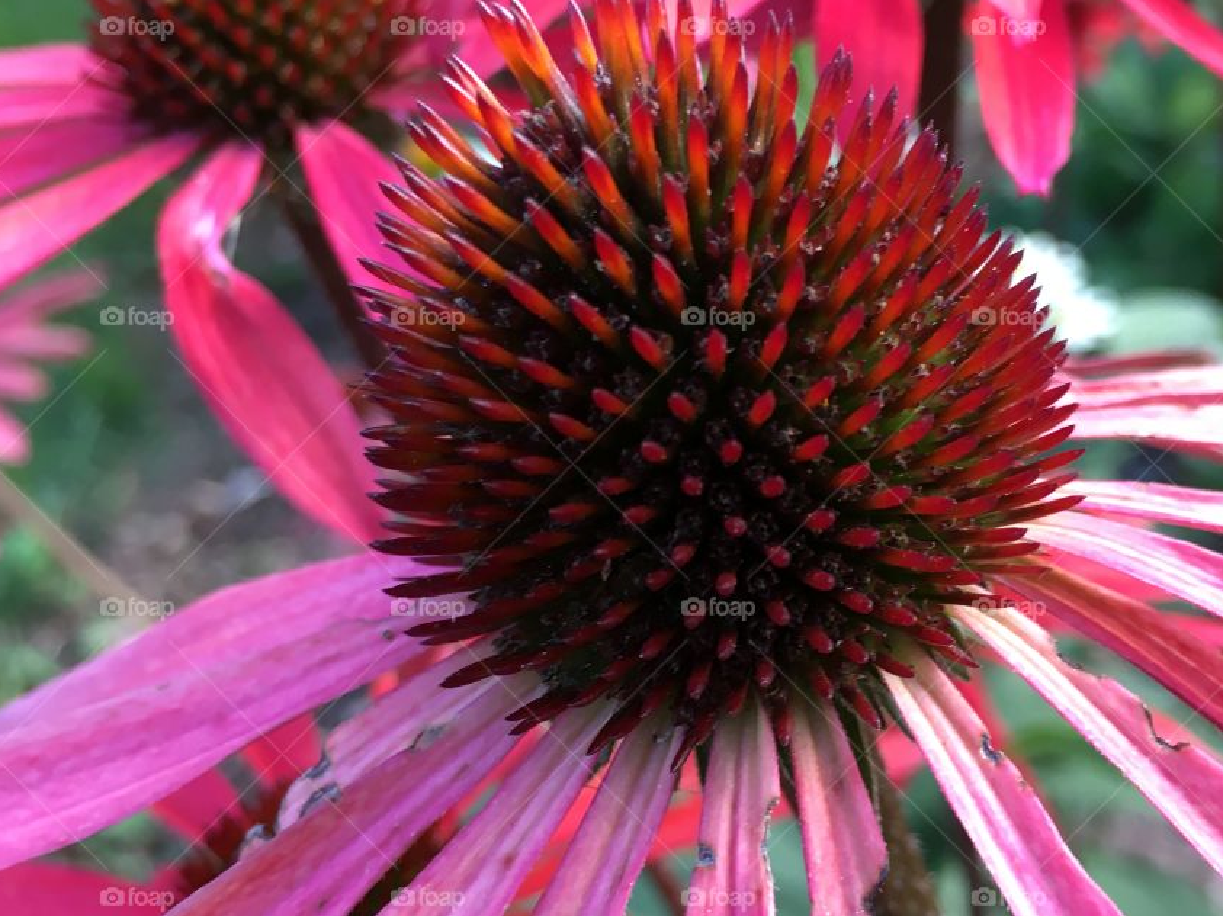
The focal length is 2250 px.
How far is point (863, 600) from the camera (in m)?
0.177
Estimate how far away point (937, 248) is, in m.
0.192
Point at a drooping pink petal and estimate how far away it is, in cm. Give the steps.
Position in the image: (259, 354)
Edge pixels: (180, 186), (352, 540)
Span in the image = sqrt((352 - 180)**2 + (540 - 186)**2) = 394 px
Real span ~ 3.9 cm
Depth = focal length * real span / span in the image = 2250 * 3.9 / 394 = 22.3 cm
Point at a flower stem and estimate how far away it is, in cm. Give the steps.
Position in the image: (328, 270)
Edge pixels: (276, 172), (378, 367)
Span in the image = sqrt((378 - 276)**2 + (367 - 172)**2) = 220 px
Real span ~ 2.4 cm
Depth = focal length * real span / span in the image = 2250 * 2.4 / 220 = 24.5 cm
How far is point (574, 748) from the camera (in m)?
0.187
